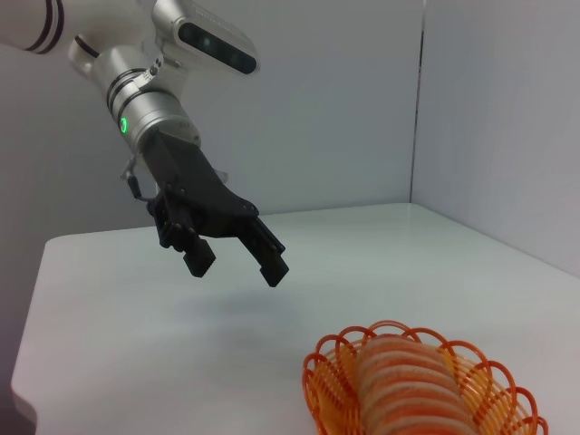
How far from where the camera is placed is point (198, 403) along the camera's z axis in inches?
15.81

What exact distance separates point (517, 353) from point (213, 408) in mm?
254

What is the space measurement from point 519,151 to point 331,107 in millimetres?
308

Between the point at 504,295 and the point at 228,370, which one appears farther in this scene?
the point at 504,295

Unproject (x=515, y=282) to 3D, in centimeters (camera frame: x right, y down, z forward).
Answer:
(24.1, 7.0, 60.9)

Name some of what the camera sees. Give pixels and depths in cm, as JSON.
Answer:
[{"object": "basket", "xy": [318, 380], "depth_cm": 39.1}]

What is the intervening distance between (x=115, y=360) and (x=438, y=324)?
28.8 centimetres

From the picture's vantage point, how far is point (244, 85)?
2.737 feet

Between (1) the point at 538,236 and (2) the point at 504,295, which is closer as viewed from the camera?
(2) the point at 504,295

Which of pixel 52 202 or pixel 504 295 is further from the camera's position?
pixel 52 202

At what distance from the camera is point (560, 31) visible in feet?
2.06

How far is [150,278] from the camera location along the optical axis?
2.072 ft

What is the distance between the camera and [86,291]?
1.974 feet

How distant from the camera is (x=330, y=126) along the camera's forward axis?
894 mm

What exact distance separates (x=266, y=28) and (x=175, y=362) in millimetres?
545

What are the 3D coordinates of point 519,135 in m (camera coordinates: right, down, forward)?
(0.282, -0.105, 0.698)

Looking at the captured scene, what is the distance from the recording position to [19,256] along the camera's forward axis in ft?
2.79

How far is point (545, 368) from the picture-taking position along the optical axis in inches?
17.40
